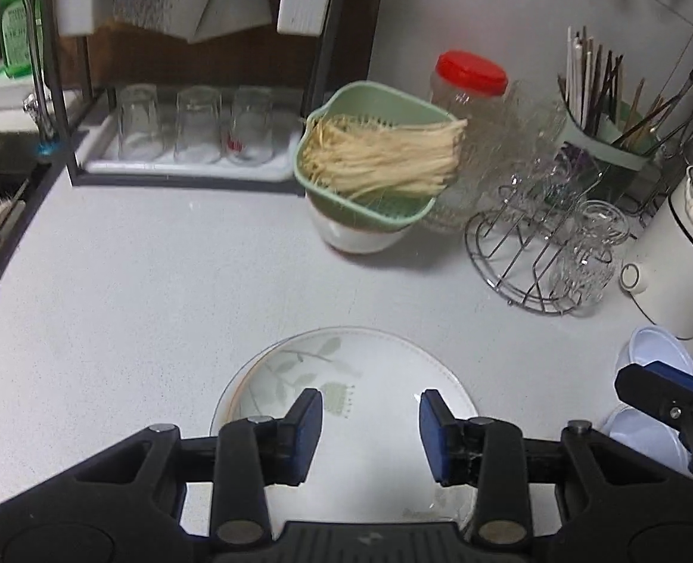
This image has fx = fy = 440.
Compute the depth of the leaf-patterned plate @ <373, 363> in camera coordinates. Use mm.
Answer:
The leaf-patterned plate @ <373, 363> sits about 353 mm away.
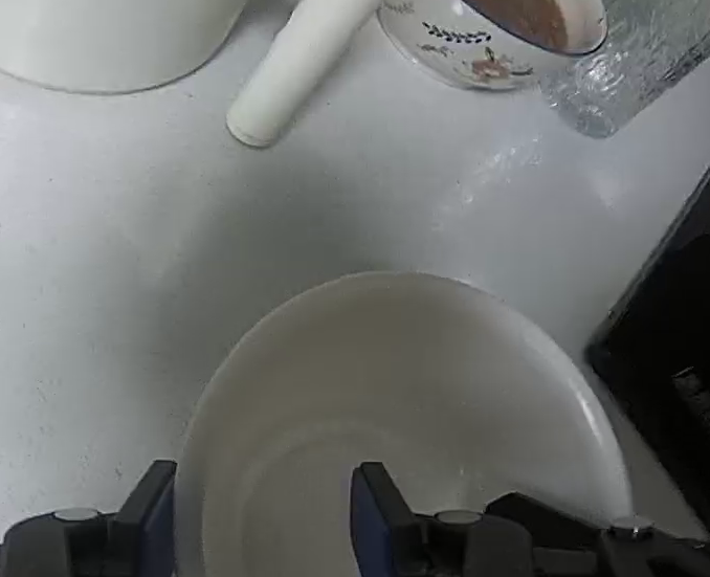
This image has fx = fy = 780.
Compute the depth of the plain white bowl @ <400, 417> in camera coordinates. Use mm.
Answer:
The plain white bowl @ <400, 417> sits about 198 mm away.
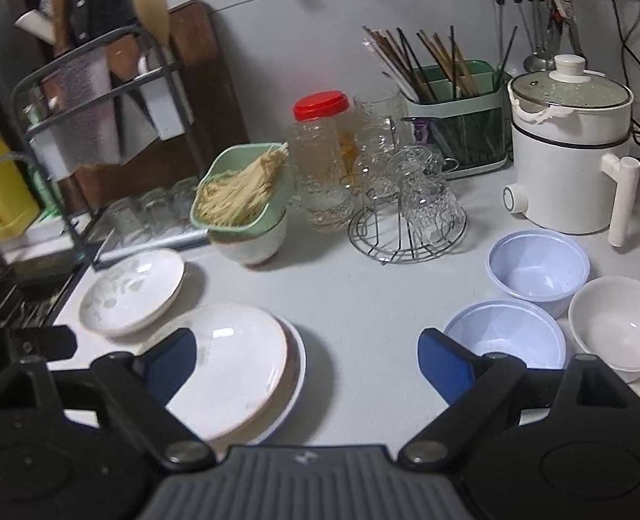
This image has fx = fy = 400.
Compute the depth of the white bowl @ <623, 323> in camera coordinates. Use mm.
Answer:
The white bowl @ <623, 323> sits about 336 mm away.
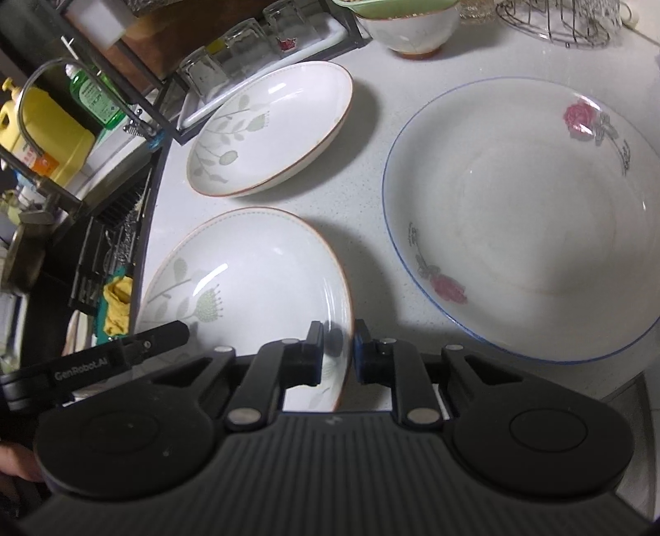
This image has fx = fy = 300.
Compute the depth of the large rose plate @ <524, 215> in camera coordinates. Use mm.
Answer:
The large rose plate @ <524, 215> sits about 164 mm away.
